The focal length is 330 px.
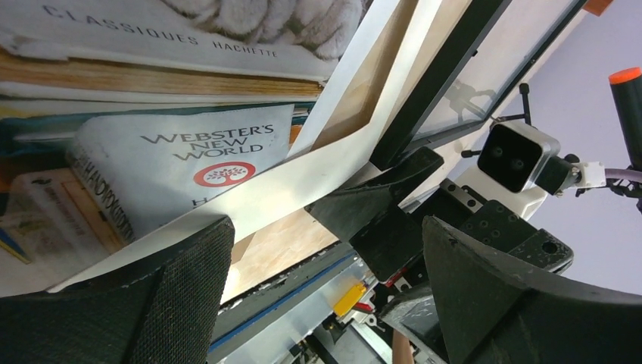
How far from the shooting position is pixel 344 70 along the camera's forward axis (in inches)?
5.28

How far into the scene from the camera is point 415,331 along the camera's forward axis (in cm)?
16.7

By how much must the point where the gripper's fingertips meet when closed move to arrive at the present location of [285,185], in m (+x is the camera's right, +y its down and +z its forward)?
(-0.021, -0.018, 0.019)

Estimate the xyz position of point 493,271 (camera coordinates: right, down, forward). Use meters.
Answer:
(0.044, 0.023, 0.086)

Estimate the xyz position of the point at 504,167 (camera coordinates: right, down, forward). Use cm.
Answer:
(13.5, -1.1, 24.6)

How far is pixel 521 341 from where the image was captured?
0.073 metres

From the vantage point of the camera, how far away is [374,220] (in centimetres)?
25.3

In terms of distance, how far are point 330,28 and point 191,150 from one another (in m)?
0.061

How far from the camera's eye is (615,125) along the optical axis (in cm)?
67.2

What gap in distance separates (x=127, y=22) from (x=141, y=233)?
0.073 meters

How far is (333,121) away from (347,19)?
56 millimetres

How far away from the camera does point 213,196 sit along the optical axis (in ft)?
0.422

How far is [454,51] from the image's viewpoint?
0.199 metres

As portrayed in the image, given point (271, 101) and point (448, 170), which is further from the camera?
point (448, 170)

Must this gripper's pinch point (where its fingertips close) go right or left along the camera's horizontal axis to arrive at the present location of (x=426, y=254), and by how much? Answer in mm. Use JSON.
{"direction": "right", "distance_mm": 43}

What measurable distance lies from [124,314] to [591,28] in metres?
0.911

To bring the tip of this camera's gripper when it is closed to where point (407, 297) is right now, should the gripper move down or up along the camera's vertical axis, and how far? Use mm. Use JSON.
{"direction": "down", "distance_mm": 34}

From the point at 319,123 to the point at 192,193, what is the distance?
0.208ft

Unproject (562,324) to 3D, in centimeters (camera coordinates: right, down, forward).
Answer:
(4.4, 2.7, 6.0)

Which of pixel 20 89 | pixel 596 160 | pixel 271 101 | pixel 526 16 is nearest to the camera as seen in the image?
pixel 20 89

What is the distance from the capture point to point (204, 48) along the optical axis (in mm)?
81

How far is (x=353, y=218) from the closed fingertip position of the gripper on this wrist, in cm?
8.9

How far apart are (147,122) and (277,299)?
0.299m

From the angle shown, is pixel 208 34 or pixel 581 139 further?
pixel 581 139

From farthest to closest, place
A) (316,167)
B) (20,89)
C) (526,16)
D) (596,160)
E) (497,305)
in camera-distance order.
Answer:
(596,160) → (526,16) → (316,167) → (497,305) → (20,89)

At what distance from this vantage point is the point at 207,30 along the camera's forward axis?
7.8 cm
